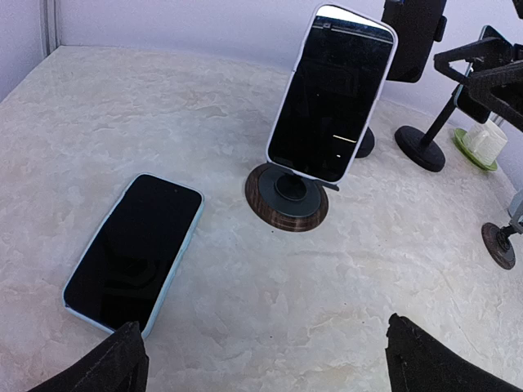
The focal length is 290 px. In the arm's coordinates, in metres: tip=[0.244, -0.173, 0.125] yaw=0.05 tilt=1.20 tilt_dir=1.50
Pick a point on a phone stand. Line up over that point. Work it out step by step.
Phone stand: at (291, 202)
Spot straight below the gripper: (218, 373)
Gap right in the image: about 0.062 m
Gap up in the image: about 0.168 m
Image right, in the arm's axes = (cos(yaw), sin(yaw)) = (cos(0.05), sin(0.05)) = (0.999, 0.050)
Image up, in the arm's axes = (-sin(yaw), cos(yaw)) = (-0.050, 0.999)
Move = gap right * image right + gap up * image up = 0.062 * (0.999, 0.050) + 0.168 * (-0.050, 0.999) = (0.054, 0.171) m
Target = tip + move = (0.244, -0.173) + (0.054, 0.171) = (0.298, -0.002) m
Length of the move = sqrt(0.054^2 + 0.171^2) = 0.179 m
Already lined up (within 0.02 m)? 0.179 >= 0.02, so no
